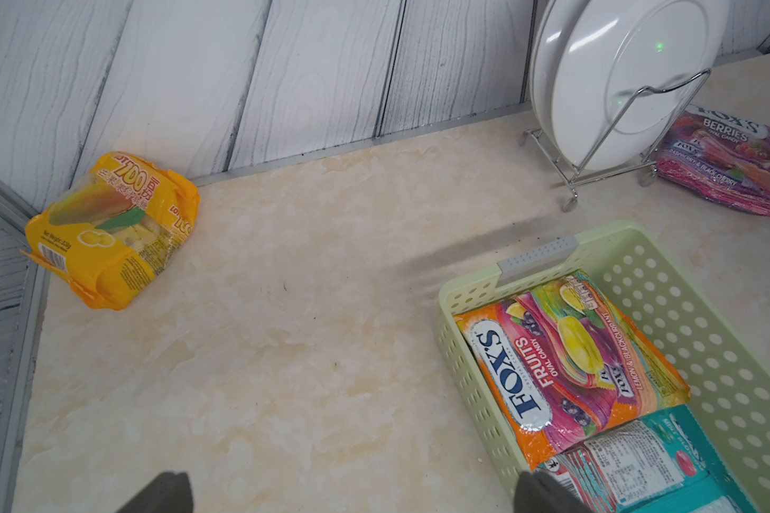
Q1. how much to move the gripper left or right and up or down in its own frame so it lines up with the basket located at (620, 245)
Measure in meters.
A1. 0.269 m right and 0.037 m down

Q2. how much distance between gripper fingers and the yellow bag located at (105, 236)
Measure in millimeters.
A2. 404 mm

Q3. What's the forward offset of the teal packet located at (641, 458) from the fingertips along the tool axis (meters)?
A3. 0.133 m

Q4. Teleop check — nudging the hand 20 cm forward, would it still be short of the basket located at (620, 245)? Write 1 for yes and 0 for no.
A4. 1

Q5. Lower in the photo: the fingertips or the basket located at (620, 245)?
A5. the fingertips

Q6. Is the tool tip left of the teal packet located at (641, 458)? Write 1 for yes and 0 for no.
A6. 1

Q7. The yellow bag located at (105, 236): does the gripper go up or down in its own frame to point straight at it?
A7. down

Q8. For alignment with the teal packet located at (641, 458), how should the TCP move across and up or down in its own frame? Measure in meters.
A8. 0.243 m right and 0.161 m down

